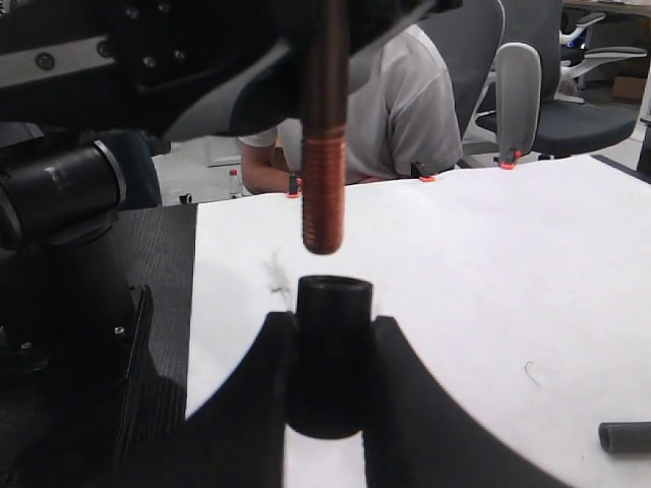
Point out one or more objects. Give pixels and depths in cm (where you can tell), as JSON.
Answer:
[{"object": "grey sleeve", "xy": [623, 437], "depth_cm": 30.4}, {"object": "black sleeve", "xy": [333, 305]}]

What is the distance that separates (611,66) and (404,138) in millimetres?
3231

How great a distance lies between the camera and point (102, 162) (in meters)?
0.38

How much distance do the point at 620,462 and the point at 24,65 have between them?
359mm

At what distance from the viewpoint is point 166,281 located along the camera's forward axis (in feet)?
1.69

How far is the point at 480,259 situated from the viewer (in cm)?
52.1

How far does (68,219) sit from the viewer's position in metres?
0.36

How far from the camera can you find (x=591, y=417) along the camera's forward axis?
333mm

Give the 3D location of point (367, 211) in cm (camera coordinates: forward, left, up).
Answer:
(64.0, -4.3, 1.4)

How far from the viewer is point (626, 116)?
1928 mm

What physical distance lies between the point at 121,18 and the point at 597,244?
53.1 cm

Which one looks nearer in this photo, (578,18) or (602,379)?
(602,379)

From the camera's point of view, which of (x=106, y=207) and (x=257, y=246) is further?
(x=257, y=246)

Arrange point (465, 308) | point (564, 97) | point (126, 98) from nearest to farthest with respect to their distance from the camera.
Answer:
point (126, 98) < point (465, 308) < point (564, 97)

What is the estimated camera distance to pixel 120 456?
0.32 m

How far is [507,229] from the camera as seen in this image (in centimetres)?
57.6

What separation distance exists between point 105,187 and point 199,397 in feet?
0.57

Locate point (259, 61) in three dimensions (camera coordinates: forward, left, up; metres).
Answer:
(0.098, 0.015, 0.032)
